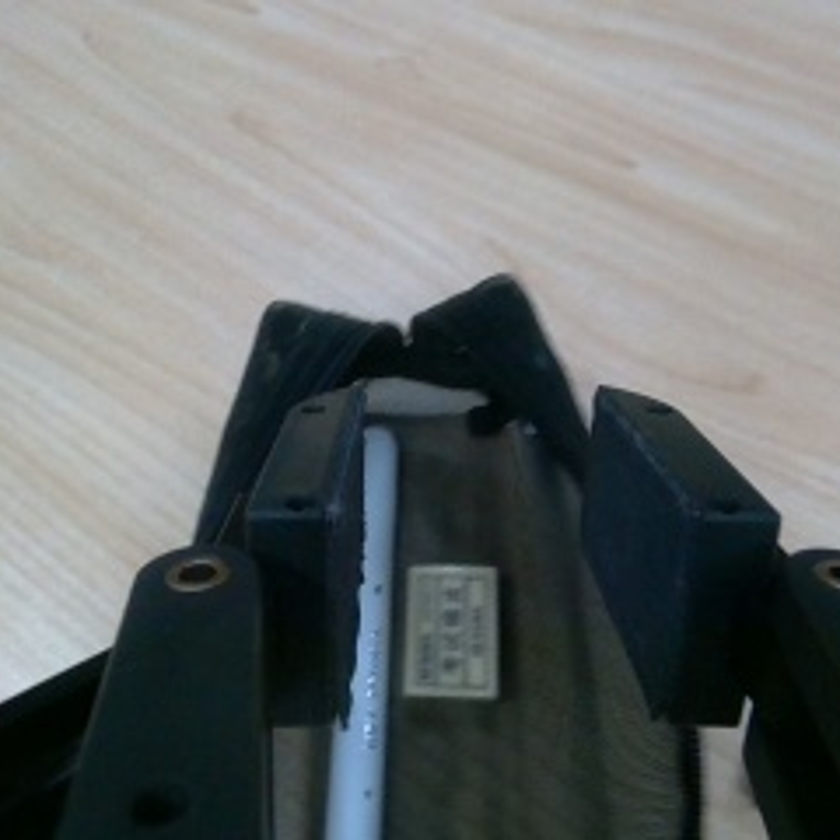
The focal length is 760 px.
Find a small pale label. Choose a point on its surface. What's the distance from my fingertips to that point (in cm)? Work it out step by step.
Where the fingertips would meet: at (461, 463), depth ≈ 11.2 cm
Small pale label: at (453, 631), depth ≈ 19.9 cm
Ahead = object depth − fingertip depth = 19.9 − 11.2 = 8.7 cm
Right of the fingertips ≈ 0.5 cm
Down from the fingertips ≈ 4.9 cm
Distance = √(ahead² + right² + down²) = √(8.7² + 0.5² + 4.9²) = 10.0 cm
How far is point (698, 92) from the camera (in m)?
0.29
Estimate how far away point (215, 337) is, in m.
0.25
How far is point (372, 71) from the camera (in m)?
0.30
